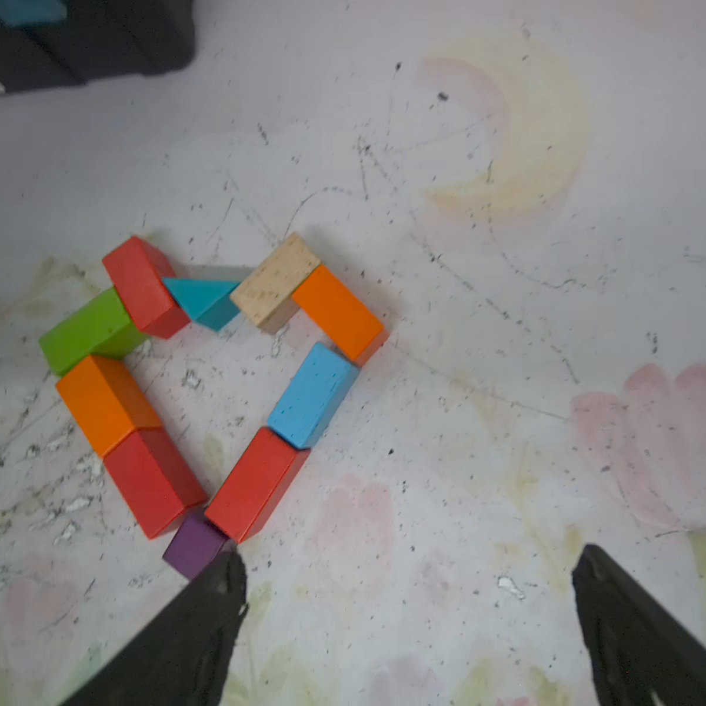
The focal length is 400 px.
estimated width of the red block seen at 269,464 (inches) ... 1.3
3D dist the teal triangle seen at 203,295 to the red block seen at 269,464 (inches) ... 4.5
